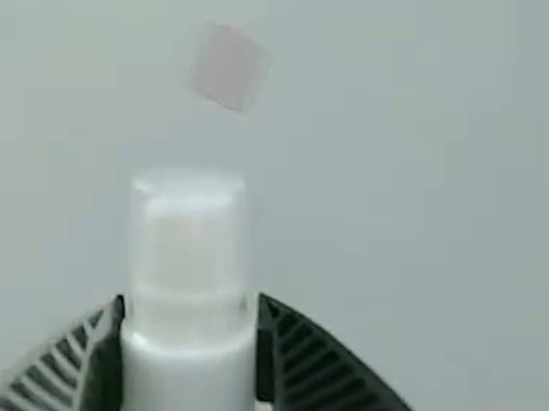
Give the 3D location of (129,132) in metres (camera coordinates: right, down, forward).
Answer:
(-0.118, -0.060, 0.565)

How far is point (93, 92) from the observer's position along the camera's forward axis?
54.7 cm

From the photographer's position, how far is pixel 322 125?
60.1cm

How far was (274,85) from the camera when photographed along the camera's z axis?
0.580 meters

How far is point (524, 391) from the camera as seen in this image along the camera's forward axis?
2.484ft

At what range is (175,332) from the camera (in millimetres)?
112

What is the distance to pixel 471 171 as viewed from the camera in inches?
25.87

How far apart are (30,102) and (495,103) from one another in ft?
1.314

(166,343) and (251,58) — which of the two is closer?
(166,343)

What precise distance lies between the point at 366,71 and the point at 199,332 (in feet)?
1.684

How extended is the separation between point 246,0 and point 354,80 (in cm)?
11.4

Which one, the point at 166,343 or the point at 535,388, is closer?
the point at 166,343

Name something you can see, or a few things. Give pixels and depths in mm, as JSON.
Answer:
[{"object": "small pale square", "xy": [229, 66], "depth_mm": 568}]

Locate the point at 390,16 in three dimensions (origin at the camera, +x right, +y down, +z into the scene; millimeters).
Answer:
(95, -156, 591)

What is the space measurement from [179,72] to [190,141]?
57 millimetres

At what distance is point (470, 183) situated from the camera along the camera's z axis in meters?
0.660

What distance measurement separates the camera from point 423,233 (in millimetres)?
660

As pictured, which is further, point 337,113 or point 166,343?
point 337,113
